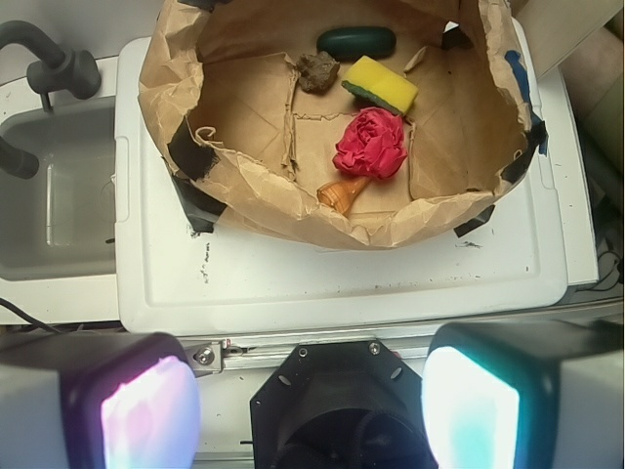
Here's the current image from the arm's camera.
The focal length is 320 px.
The real-world width of the green sponge at (380, 84) is close to 3.1 cm.
The estimated depth of the sink at (54, 195) from the camera is 38.1 cm.
Seen from the camera, the white board at (323, 282) lies at a depth of 28.7 cm.
The distance of the green sponge at (380, 84) from the white board at (323, 282) is about 17.4 cm.
